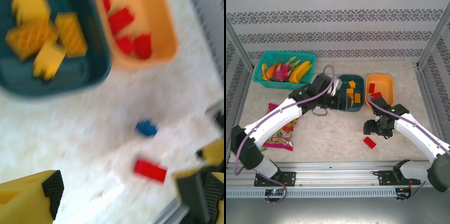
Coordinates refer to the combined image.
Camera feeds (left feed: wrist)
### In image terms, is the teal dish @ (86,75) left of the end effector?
yes

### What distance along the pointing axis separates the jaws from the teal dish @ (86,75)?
approx. 25.5 centimeters

